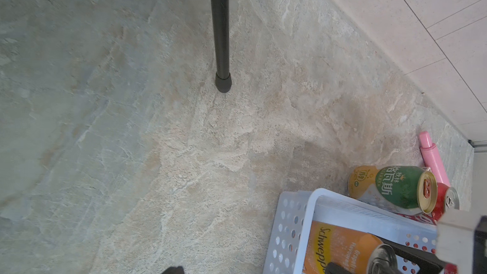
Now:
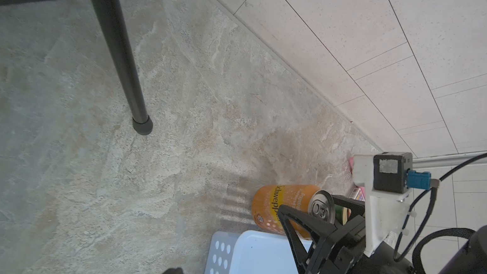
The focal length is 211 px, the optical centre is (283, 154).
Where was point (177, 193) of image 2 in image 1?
[250, 150]
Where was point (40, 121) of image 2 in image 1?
[146, 75]
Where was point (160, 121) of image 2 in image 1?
[237, 81]
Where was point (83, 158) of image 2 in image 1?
[177, 110]
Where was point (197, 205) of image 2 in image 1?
[267, 164]
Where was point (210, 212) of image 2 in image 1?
[277, 173]
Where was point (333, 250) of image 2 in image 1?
moved
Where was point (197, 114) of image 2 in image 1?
[268, 76]
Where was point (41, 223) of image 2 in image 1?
[149, 163]
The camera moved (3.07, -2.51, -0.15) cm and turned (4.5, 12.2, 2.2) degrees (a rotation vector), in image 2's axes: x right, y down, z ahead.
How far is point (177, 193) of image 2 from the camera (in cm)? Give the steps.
Match in image 1: (250, 150)
Lens distortion: small
Corrected for the turn = (250, 150) rotated by (-4.5, -12.2, -2.2) degrees = (202, 169)
Shift in x = 202 - 177 = 25 px
Pixels from centre = 202 - 283 = -81 px
Depth = (focal length * move right - pixels from centre * move ahead) / shift = (211 * 3.07 - (-81) * (-0.15)) / 25 = (647.77 - 12.15) / 25 = 635.62 / 25 = 25.4 cm
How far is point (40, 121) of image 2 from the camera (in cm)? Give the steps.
Match in image 1: (146, 75)
Lens distortion: small
Corrected for the turn = (146, 75) rotated by (-4.5, -12.2, -2.2) degrees = (73, 88)
Shift in x = 73 - 40 = 33 px
Pixels from centre = 73 - 283 = -210 px
Depth = (focal length * move right - pixels from centre * move ahead) / shift = (211 * 3.07 - (-210) * (-0.15)) / 33 = (647.77 - 31.5) / 33 = 616.27 / 33 = 18.7 cm
